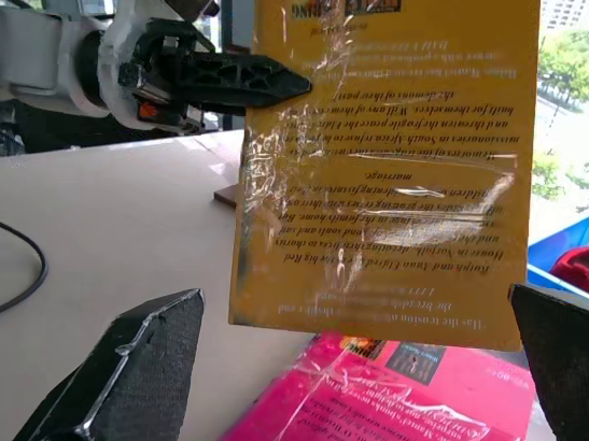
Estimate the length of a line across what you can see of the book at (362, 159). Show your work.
True span ≈ 13.7 cm
Edge pixels: (243, 150), (530, 174)
Span in pixels = √((530 − 243)² + (174 − 150)²) = 288 px
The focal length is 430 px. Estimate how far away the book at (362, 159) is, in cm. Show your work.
Depth = focal length × true span / span in pixels = 430 × 13.7 / 288 = 20.5 cm
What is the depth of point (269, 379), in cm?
30.1
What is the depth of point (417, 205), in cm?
19.8
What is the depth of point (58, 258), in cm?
39.1
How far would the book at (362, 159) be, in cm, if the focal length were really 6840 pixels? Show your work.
Depth = focal length × true span / span in pixels = 6840 × 13.7 / 288 = 325.4 cm
